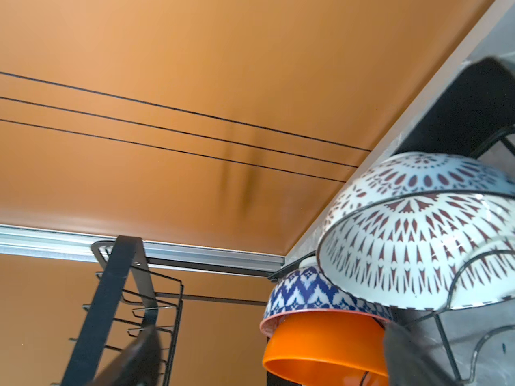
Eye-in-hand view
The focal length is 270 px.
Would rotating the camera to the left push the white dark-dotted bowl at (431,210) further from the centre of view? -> yes
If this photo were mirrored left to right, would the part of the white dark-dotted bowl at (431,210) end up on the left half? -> yes
